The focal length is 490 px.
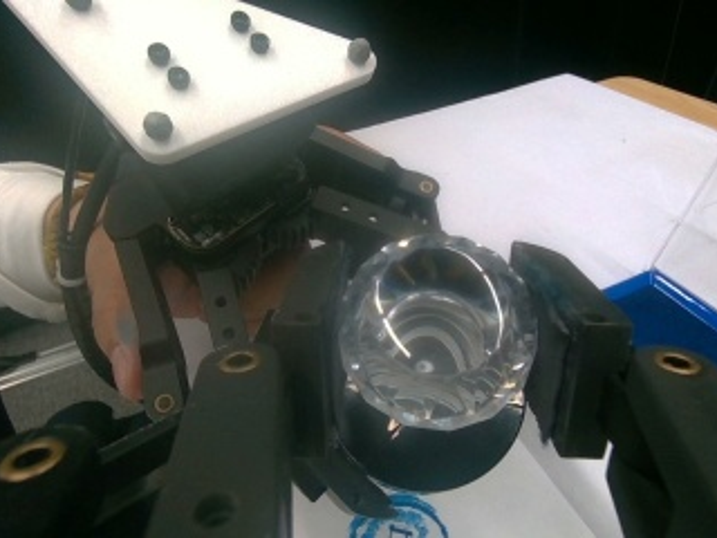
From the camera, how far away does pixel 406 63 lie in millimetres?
1159

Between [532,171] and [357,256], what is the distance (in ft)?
0.94

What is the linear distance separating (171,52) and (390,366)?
0.317 feet

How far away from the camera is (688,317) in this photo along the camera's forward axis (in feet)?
0.79

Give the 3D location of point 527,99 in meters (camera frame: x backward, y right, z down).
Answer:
(-0.520, 0.185, -0.185)

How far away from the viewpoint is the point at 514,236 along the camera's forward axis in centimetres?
33.5

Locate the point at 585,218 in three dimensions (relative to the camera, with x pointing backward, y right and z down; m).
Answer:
(-0.343, 0.165, -0.037)

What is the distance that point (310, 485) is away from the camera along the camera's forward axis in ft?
0.44

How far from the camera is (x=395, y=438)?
3.74 inches

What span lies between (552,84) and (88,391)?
43.86 inches

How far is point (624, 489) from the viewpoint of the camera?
0.07 meters

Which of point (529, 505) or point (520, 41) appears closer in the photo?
point (529, 505)

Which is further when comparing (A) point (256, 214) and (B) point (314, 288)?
(A) point (256, 214)

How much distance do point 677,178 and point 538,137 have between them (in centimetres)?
12.5

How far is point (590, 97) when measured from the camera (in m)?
0.51

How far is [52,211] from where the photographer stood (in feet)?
0.74

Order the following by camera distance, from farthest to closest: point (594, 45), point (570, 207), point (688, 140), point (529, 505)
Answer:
point (594, 45) → point (688, 140) → point (570, 207) → point (529, 505)
